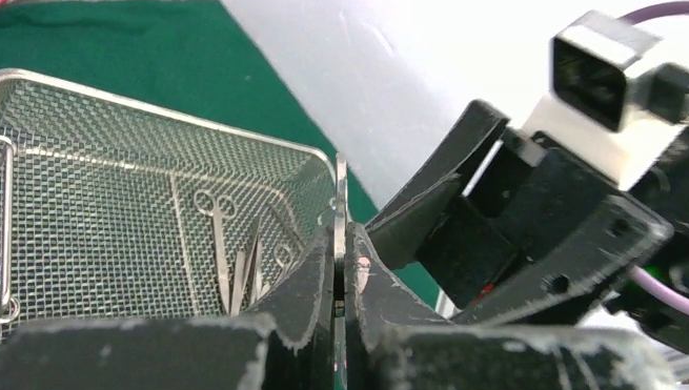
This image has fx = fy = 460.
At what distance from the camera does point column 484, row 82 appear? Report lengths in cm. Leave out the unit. 63.7
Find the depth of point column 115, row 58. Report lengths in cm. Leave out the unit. 47.9
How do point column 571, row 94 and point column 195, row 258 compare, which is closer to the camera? point column 571, row 94
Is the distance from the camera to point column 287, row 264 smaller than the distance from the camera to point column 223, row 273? no
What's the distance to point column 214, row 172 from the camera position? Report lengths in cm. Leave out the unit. 49.9
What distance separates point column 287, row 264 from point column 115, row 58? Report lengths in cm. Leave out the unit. 28.9
